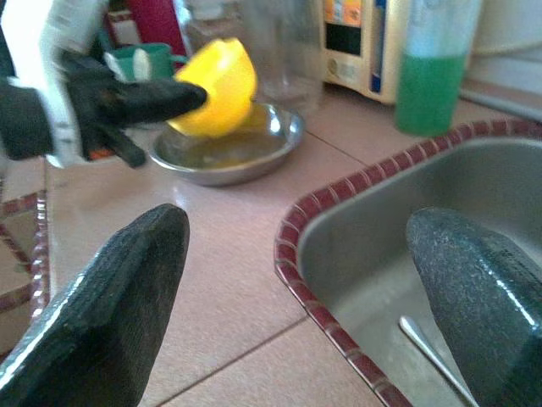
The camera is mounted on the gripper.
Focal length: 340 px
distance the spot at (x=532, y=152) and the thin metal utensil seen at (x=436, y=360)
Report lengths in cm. 23.2 cm
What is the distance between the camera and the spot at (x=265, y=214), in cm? 28.4 cm
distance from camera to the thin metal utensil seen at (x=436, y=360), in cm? 32.4 cm
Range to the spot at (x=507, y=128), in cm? 36.0 cm
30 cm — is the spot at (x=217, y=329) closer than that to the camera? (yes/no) yes
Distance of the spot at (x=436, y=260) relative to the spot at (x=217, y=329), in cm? 15.3 cm
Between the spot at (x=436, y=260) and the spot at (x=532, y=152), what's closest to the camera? the spot at (x=436, y=260)
